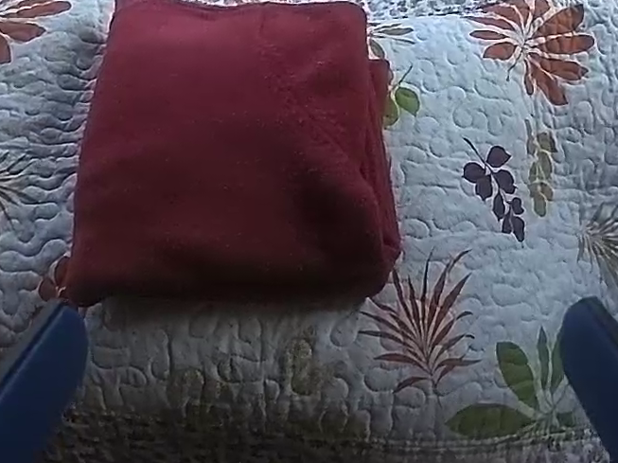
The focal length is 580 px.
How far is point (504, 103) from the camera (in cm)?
54.7
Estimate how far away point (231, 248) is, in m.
0.411
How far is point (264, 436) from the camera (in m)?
0.394
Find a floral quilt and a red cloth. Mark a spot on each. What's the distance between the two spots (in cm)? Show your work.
Floral quilt: at (586, 129), depth ≈ 57.2 cm
Red cloth: at (234, 168), depth ≈ 44.3 cm
Offset in the image plane ≈ 35.0 cm
Depth offset = 57.2 − 44.3 = 12.9 cm
Straight-line distance = √(offset in the image plane² + depth offset²) = √(35.0² + 12.9²) = 37.3 cm
